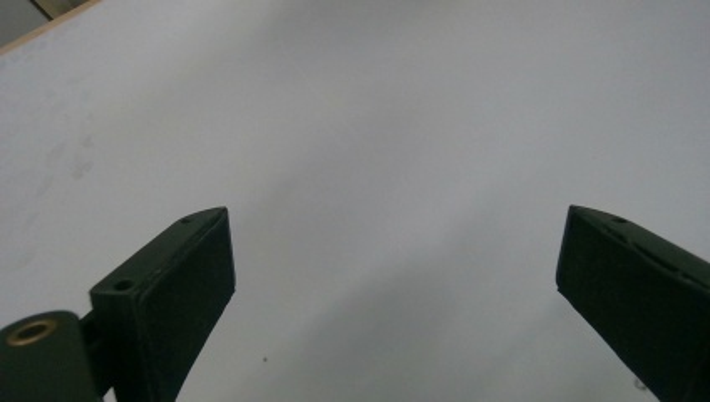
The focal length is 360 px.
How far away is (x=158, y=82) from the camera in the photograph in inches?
9.37

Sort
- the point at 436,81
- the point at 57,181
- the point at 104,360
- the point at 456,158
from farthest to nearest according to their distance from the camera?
the point at 57,181
the point at 436,81
the point at 456,158
the point at 104,360

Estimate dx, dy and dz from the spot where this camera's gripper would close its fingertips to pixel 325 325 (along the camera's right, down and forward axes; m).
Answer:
(-0.021, 0.042, 0.030)

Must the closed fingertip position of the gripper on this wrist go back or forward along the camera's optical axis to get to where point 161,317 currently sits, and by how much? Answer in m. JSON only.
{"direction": "back", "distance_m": 0.048}

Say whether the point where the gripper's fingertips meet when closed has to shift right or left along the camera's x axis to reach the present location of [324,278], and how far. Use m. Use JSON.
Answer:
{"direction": "left", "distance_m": 0.023}

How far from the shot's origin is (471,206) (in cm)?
15.5

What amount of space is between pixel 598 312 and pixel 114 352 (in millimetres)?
99

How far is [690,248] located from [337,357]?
134mm

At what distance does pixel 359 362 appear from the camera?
5.30 inches

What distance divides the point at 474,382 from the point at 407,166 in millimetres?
93

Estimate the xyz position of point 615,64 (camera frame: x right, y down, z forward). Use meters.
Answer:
(0.126, -0.066, 0.175)

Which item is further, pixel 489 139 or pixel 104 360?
pixel 489 139

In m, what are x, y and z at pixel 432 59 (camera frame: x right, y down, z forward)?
(0.043, -0.078, 0.200)

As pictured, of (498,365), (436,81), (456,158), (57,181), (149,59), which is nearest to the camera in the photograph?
(498,365)

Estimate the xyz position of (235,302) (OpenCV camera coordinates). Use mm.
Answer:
(-51, 43, 155)

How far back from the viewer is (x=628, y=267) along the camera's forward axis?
0.07 m

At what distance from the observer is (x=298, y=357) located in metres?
0.14

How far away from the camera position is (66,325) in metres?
0.06

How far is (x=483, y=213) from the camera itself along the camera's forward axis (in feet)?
0.50

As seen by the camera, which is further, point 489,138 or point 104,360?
point 489,138

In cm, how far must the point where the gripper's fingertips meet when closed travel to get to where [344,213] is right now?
5.4

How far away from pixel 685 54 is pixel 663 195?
8.0 cm

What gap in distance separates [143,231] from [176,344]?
13.4cm

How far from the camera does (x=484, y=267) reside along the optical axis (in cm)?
14.2

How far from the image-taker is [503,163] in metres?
0.16

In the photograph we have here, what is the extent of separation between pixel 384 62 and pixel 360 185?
80 mm

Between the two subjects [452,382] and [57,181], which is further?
[57,181]
